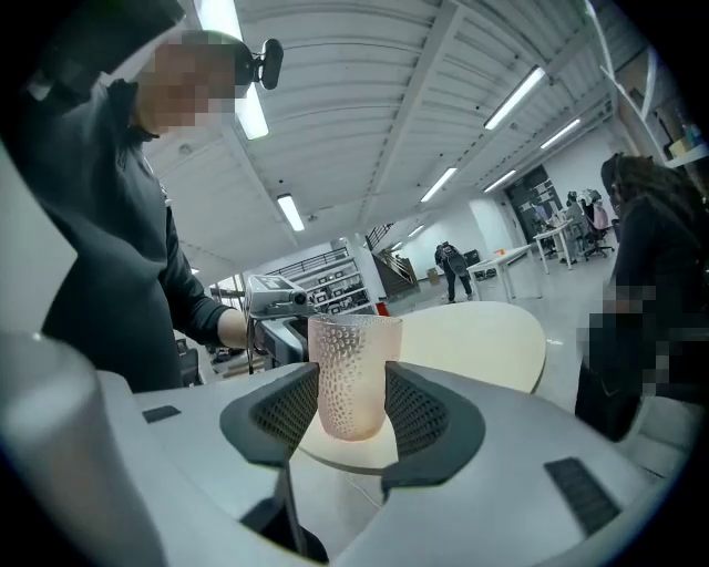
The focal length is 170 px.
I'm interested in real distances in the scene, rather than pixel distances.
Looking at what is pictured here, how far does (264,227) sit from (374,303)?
3.04 meters

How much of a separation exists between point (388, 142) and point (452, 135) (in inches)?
50.23

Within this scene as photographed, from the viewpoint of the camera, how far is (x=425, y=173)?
313.0 centimetres

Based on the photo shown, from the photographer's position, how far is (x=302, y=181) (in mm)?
2321

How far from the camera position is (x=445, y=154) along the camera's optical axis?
2.60m

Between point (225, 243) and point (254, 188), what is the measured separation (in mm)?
1639

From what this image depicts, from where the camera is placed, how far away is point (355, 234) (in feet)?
15.01

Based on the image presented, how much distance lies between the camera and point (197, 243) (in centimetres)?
247.0

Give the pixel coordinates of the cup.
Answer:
[352,374]

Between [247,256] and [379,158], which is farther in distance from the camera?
[247,256]

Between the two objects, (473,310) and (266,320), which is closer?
(266,320)

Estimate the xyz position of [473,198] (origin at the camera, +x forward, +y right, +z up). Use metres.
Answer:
(3.871, 3.461, 2.241)

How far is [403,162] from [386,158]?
56.9 cm

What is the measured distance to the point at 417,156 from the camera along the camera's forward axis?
2.52 m

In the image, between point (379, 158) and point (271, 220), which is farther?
point (271, 220)

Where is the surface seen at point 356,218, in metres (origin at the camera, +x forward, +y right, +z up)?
(4.378, 0.126, 1.596)

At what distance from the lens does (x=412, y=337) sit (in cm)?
71.0

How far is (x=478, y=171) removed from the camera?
3.27 metres
